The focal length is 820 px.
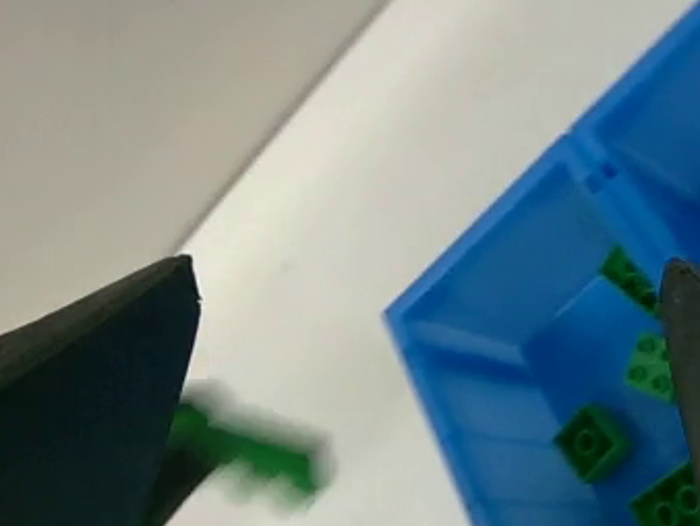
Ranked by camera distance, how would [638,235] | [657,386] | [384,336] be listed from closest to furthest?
[638,235] < [657,386] < [384,336]

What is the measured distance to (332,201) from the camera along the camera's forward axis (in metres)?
0.72

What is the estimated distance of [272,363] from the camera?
72.7 cm

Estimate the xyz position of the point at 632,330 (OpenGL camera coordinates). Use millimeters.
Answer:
(167, -40, -471)

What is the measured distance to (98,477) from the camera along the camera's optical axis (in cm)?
11.8

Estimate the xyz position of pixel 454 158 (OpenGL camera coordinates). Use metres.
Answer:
(0.081, 0.081, -0.622)

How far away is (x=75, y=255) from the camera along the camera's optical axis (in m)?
0.87

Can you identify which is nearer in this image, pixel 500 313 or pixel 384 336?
pixel 500 313

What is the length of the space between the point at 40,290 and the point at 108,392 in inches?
32.30

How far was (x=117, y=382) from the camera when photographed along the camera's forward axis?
12.2cm

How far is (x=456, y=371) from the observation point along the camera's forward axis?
1.524 ft

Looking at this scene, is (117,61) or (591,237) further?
(117,61)

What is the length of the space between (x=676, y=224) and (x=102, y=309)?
1.038 feet

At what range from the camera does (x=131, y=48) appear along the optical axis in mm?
703

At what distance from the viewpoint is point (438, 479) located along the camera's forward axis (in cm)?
56.1

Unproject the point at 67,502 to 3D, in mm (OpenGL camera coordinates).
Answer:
(-35, -29, -110)

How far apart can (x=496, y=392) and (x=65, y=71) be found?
1.504 ft

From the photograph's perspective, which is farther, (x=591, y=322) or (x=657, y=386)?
(x=591, y=322)

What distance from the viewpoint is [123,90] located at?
2.404 ft

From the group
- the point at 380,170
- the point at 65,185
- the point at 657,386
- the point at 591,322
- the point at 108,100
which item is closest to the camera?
the point at 657,386

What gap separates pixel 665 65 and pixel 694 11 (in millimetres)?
29

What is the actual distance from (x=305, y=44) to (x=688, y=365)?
672mm

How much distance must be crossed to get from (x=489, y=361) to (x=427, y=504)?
126 millimetres
